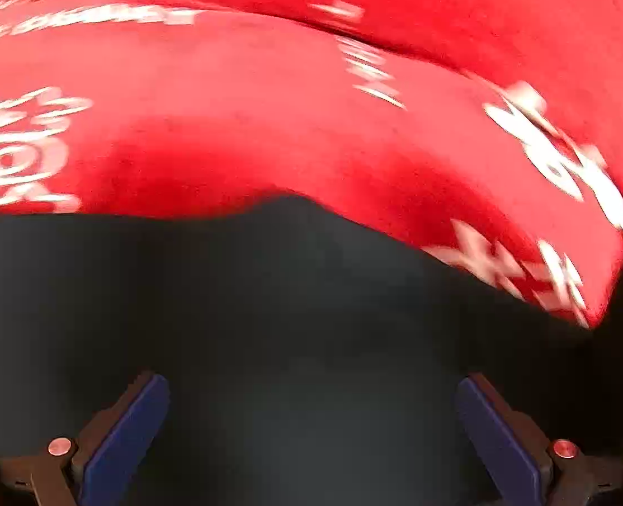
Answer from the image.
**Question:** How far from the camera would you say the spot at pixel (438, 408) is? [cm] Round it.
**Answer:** 16 centimetres

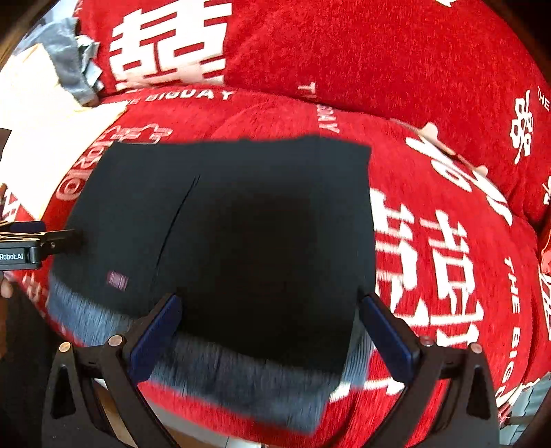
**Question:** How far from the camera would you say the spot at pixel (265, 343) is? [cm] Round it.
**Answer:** 10 centimetres

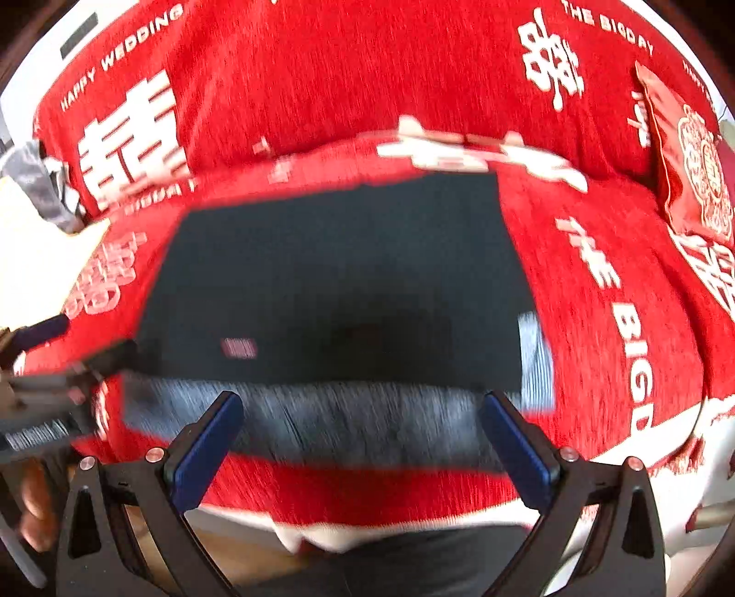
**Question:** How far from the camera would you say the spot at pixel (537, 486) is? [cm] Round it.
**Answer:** 6 centimetres

